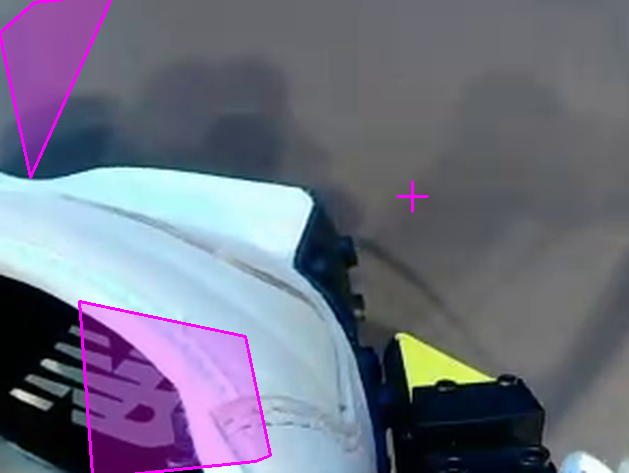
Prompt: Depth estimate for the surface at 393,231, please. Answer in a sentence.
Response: It's about 45cm away.

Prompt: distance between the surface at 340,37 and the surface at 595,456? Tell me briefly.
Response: Approximately 73cm.

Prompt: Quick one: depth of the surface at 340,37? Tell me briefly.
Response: Roughly 41cm from the viewpoint.

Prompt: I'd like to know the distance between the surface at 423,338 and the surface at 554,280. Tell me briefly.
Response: Roughly 18cm.

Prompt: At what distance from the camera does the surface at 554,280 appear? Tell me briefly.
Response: 49cm, roughly.

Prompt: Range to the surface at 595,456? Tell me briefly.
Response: About 58cm.

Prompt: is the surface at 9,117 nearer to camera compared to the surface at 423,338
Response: yes

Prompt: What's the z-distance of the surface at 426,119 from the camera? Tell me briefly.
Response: Maybe 43cm.

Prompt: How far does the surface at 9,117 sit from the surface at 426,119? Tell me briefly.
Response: 43cm or so.

